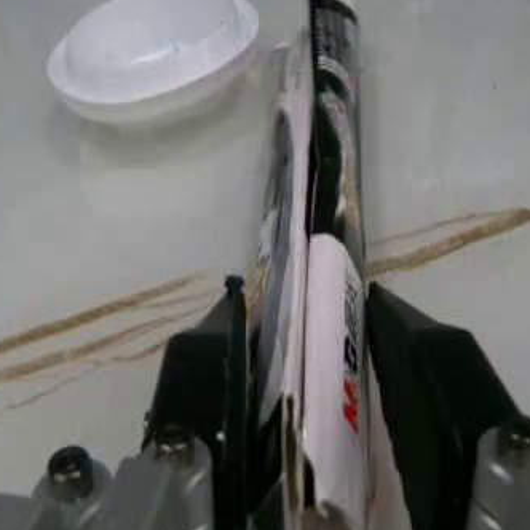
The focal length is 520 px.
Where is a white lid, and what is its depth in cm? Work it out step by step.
Location: (155, 48)
Edges: (53, 86), (258, 24)
Size in pixels = sqrt((258 - 53)^2 + (86 - 24)^2) = 214 px
Real size: about 8.7 cm
Depth = focal length * real size / size in pixels = 520 * 8.7 / 214 = 21.1 cm
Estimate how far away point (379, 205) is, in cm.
16.2
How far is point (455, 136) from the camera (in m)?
0.176
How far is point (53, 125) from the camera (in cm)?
21.8
